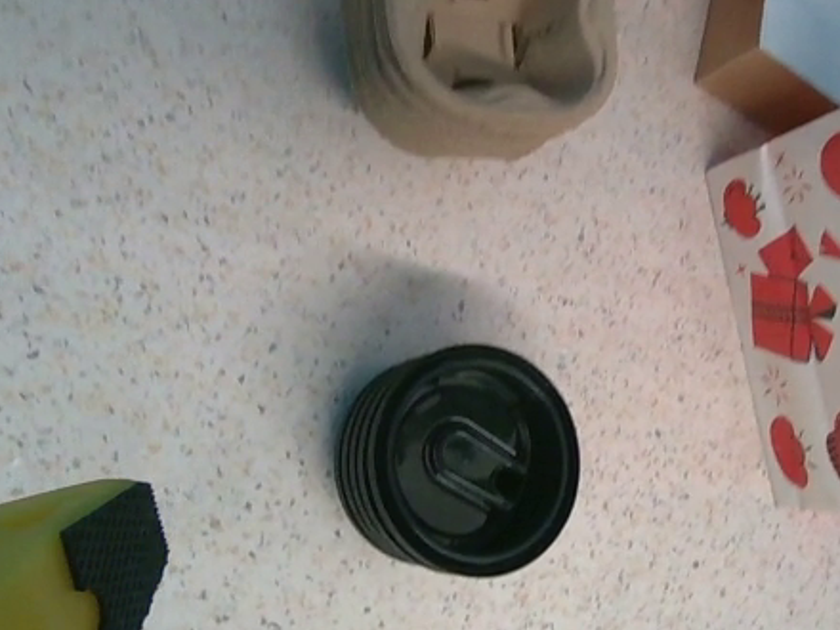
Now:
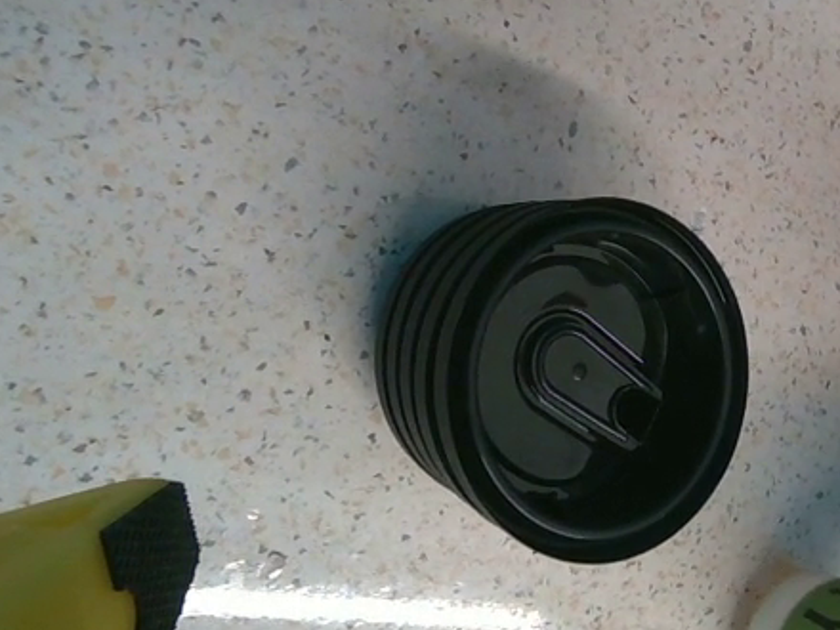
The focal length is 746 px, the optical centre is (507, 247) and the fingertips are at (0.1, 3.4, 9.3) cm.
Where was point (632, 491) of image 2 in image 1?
[512, 532]
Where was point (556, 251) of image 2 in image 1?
[442, 381]
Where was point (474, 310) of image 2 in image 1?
[387, 420]
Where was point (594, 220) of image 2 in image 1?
[464, 358]
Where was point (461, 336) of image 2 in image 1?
[380, 438]
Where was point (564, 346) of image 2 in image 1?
[455, 444]
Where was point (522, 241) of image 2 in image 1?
[414, 375]
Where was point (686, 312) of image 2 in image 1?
[534, 413]
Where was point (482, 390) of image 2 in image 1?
[401, 477]
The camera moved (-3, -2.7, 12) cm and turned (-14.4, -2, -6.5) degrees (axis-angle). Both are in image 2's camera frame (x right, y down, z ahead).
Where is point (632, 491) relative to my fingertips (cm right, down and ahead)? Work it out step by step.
Match in image 1: (512, 532)
Lens distortion: small
Without the rotation = (512, 532) rotated by (14.4, 2, 6.5) degrees = (517, 333)
Shift in y = 333 - 491 = -158 px
Pixels from centre = 333 - 247 = 86 px
Depth = (focal length * move down - pixels from centre * move ahead) / shift = (746 * (-2.7) - 86 * 12) / (-158) = (-2014.2 - 1032) / (-158) = -3046.2 / (-158) = 19.3 cm
Right of the camera = (x - centre x) * depth / focal length = (632 - 507) * 19.3 / 746 = 3.2 cm
Down from the camera = (y - centre y) * depth / focal length = (491 - 247) * 19.3 / 746 = 6.3 cm
From the fingertips = (right, down, depth) - fingertips = (3.2, 6.3, 19.3) - (0.1, 3.4, 9.3) = (3.1, 2.9, 10.0) cm
If I closed now, would that point be between the fingertips? no
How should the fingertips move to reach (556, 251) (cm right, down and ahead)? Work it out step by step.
Match in image 1: (442, 381)
Lens distortion: small
Without the rotation = (442, 381) rotated by (14.4, 2, 6.5) degrees = (465, 186)
Shift in x = 465 - 556 = -91 px
Pixels from centre = 465 - 507 = -42 px
Depth = (focal length * move right - pixels from centre * move ahead) / shift = (746 * (-3) - (-42) * 12) / (-91) = (-2238 - (-504)) / (-91) = -1734 / (-91) = 19.1 cm
Right of the camera = (x - centre x) * depth / focal length = (556 - 507) * 19.1 / 746 = 1.3 cm
Down from the camera = (y - centre y) * depth / focal length = (251 - 247) * 19.1 / 746 = 0.1 cm
From the fingertips = (right, down, depth) - fingertips = (1.3, 0.1, 19.1) - (0.1, 3.4, 9.3) = (1.2, -3.3, 9.8) cm
If I closed now, would that point be between the fingertips? no
